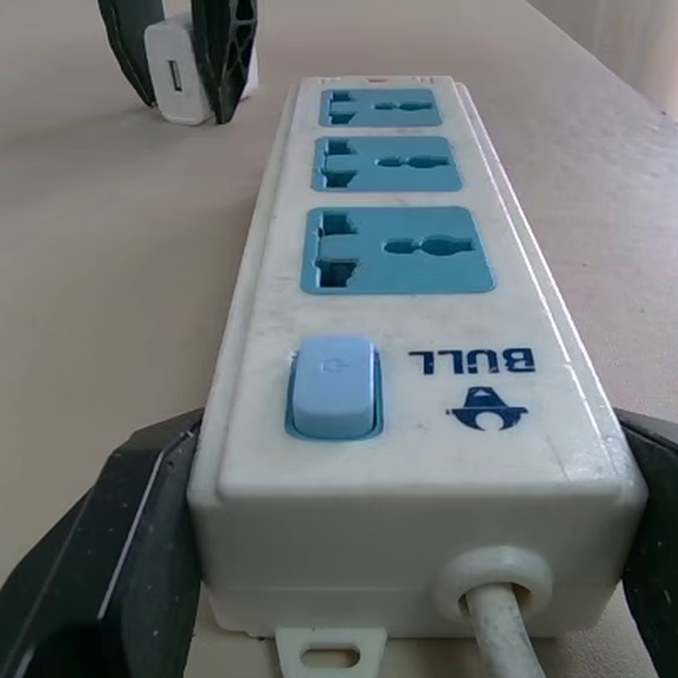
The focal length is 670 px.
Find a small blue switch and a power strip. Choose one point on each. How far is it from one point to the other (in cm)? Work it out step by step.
Small blue switch: pixel (333, 387), depth ≈ 8.8 cm
Power strip: pixel (413, 446), depth ≈ 8.4 cm
Gap across the image ≈ 1.2 cm
Depth gap = 8.8 - 8.4 = 0.4 cm
Total distance = sqrt(gap across the image^2 + depth gap^2) = sqrt(1.2^2 + 0.4^2) = 1.3 cm
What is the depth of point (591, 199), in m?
0.206
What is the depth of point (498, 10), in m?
0.385
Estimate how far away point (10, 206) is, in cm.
20.7
